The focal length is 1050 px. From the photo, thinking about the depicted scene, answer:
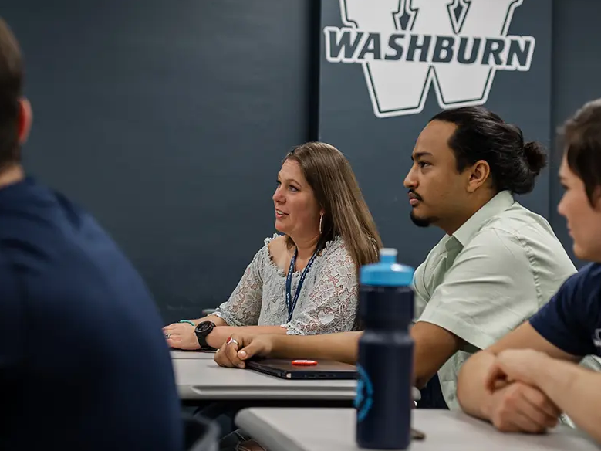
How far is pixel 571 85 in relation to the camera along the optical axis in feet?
18.9

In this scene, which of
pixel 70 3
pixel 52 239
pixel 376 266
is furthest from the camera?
pixel 70 3

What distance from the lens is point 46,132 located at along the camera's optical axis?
516 cm

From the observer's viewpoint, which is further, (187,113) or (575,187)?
(187,113)

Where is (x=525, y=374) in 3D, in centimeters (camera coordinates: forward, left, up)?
(163, -34, -23)

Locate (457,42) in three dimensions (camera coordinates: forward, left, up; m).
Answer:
(5.40, -0.79, 0.92)

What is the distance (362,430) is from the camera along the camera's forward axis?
55.5 inches

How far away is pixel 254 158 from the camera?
5457 mm

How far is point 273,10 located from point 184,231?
4.08 feet

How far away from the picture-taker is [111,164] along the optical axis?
17.2 feet

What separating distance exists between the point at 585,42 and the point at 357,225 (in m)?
3.03

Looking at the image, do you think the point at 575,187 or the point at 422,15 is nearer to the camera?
the point at 575,187

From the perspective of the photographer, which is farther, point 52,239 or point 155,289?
point 155,289

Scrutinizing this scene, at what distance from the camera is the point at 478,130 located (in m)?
2.59

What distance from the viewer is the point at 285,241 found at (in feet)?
11.6

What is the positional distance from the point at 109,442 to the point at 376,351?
0.46m

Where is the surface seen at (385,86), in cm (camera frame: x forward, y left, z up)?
(534, -42, 70)

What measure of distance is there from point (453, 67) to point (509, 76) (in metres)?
0.31

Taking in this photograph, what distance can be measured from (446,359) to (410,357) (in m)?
0.96

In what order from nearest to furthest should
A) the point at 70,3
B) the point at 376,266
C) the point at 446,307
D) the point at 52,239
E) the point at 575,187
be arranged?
the point at 52,239
the point at 376,266
the point at 575,187
the point at 446,307
the point at 70,3

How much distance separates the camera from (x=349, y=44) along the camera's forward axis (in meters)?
5.33

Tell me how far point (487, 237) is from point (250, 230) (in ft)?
10.2

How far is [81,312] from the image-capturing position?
39.5 inches
